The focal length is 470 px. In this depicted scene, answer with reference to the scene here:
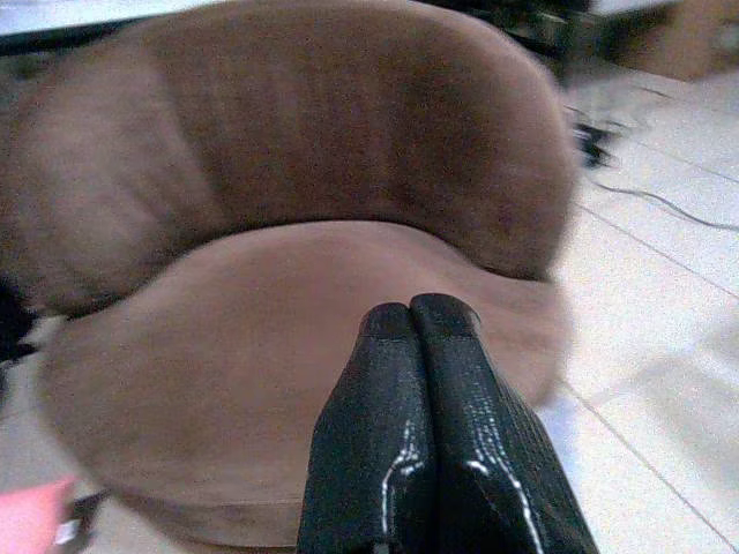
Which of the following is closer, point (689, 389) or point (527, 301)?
point (527, 301)

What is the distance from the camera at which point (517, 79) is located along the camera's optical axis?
0.649 meters

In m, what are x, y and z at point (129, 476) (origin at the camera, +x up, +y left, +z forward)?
(-0.219, 0.266, 0.513)

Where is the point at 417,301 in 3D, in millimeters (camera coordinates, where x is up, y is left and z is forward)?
(-5, -9, 92)

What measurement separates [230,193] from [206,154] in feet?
0.246

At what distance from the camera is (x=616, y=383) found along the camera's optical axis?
3.240 feet

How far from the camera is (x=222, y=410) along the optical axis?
534 mm

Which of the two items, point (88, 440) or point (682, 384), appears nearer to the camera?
point (88, 440)

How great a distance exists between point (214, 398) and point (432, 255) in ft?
1.288

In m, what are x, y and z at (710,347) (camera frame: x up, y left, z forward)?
(-0.159, -0.756, 1.042)

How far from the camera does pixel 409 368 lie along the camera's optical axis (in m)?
0.069

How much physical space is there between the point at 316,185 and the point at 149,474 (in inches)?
20.10

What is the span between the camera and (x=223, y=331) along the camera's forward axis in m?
0.609

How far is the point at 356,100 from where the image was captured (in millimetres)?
767

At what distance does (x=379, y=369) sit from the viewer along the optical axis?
0.068 meters

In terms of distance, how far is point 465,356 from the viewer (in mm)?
69

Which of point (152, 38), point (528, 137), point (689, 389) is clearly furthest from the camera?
point (689, 389)

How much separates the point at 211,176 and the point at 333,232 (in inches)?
8.86

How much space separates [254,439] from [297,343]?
12.5 centimetres

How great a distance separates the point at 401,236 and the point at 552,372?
340 millimetres

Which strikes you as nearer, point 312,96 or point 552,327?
point 552,327

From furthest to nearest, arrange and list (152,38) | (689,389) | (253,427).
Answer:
(689,389), (152,38), (253,427)

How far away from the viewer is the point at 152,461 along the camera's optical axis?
1.684 ft
